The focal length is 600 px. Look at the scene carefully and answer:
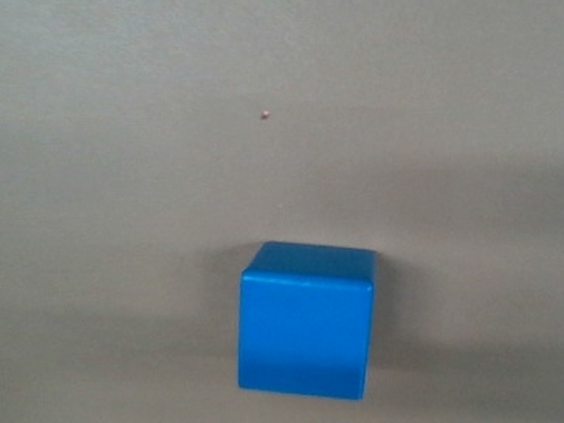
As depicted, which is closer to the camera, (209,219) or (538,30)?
(538,30)

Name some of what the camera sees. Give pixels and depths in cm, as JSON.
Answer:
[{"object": "blue block", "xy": [306, 319], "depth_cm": 22.5}]

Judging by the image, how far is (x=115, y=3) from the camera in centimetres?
26.1

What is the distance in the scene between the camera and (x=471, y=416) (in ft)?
0.903

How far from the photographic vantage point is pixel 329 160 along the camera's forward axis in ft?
0.857

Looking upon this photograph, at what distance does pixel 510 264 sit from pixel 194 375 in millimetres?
158

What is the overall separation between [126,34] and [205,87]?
3.9cm

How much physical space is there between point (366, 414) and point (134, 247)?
0.136 meters

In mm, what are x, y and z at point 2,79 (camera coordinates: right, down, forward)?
(-120, -56, 275)

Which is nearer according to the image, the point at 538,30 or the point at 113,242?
the point at 538,30

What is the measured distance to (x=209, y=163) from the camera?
0.269 meters

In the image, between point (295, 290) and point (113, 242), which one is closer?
point (295, 290)

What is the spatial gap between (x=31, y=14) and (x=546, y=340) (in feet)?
0.875

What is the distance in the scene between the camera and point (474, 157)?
0.826ft

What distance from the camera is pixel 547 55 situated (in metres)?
0.240

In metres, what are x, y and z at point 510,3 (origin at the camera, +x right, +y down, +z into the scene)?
(0.092, -0.083, 0.238)

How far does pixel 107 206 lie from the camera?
280 millimetres

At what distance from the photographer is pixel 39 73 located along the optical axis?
0.272 metres
